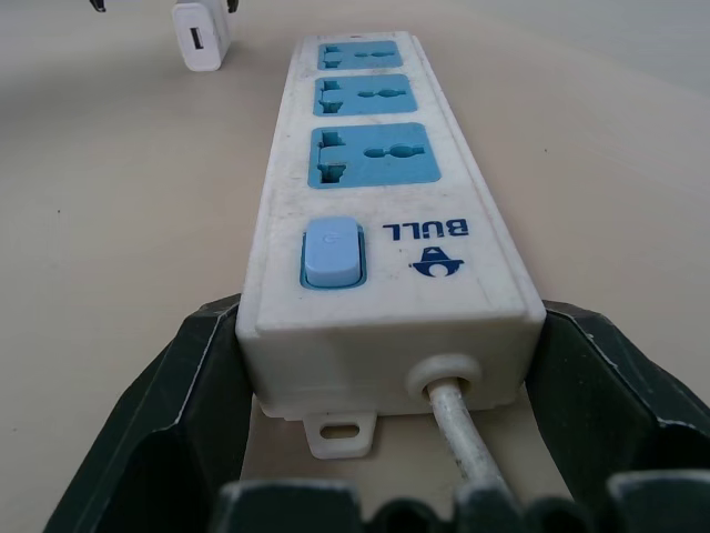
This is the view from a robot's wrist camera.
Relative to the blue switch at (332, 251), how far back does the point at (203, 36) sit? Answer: 0.165 m.
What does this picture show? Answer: A gripper's dark jaws are on either side of a power strip lying on a pale surface, with a small plug-in charger in the background.
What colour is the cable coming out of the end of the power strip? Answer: The cable is white.
